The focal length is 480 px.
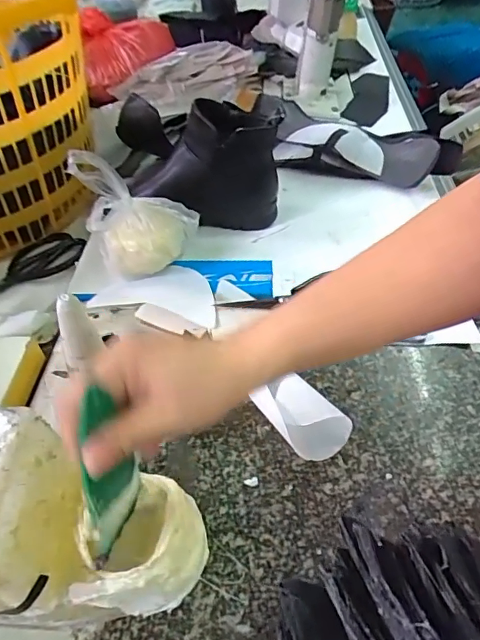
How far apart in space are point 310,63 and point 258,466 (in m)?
0.725

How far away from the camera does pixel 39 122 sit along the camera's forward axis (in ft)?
1.934

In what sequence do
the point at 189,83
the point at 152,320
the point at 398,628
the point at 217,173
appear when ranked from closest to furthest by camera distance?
the point at 398,628 < the point at 152,320 < the point at 217,173 < the point at 189,83

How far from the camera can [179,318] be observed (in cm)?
51.8

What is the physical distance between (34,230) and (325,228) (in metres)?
0.406

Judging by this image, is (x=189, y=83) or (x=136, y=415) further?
(x=189, y=83)

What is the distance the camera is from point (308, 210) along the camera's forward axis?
26.38 inches

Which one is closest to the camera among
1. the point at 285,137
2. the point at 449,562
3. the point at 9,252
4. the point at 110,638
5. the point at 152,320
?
the point at 449,562

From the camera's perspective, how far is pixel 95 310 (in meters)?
0.564

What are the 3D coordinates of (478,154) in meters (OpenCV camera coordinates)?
(0.582, -0.402, 1.171)

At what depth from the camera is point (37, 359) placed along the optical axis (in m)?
0.541

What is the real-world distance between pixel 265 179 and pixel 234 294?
16.3 cm

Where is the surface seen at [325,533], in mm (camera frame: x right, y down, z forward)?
(64, 159, 358)

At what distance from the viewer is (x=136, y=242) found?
54.3cm

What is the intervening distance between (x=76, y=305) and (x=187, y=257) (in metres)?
0.261

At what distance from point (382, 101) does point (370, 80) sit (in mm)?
98

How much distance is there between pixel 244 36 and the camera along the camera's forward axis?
3.888ft

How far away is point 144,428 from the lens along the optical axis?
0.256 m

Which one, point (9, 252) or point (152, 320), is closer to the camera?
point (152, 320)

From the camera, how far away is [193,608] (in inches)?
12.85

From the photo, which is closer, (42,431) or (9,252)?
(42,431)

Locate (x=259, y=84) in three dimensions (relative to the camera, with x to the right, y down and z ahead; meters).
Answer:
(0.039, -0.462, 0.942)

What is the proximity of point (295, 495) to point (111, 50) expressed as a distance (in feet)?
3.326
